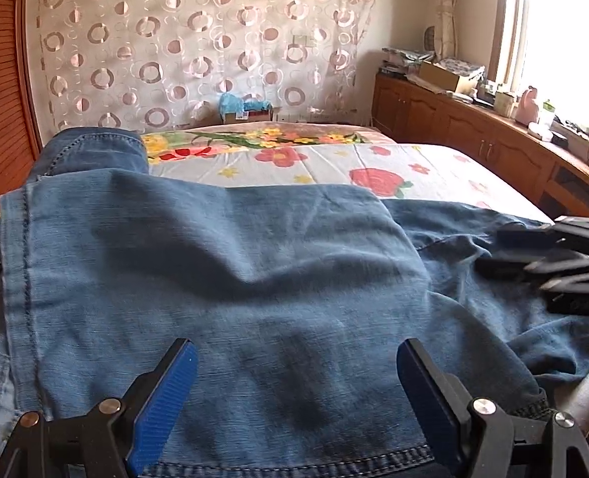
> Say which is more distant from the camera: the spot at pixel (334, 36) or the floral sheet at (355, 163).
The spot at pixel (334, 36) is the more distant one.
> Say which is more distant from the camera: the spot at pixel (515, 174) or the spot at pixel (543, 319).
The spot at pixel (515, 174) is the more distant one.
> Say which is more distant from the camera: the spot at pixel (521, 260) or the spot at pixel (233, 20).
The spot at pixel (233, 20) is the more distant one.
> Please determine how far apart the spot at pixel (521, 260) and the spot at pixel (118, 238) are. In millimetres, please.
312 mm
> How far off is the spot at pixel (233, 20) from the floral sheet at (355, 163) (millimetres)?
Somewhere around 1824 mm.
